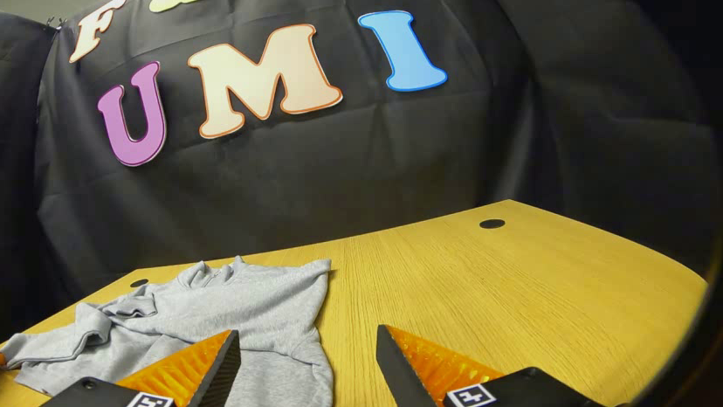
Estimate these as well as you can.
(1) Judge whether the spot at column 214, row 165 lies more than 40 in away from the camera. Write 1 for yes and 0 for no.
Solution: 0
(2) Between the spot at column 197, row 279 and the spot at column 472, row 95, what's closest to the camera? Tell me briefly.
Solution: The spot at column 197, row 279 is in front.
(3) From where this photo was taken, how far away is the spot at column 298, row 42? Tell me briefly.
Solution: The camera is 25.1 in from the spot at column 298, row 42.
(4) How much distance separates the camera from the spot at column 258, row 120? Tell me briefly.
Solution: Its depth is about 25.8 in.
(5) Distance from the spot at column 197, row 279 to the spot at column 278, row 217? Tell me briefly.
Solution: ~11.0 in
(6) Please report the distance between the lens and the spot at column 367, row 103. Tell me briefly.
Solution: Close to 26.9 in.
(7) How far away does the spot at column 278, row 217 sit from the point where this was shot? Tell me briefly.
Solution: Somewhere near 27.8 in.
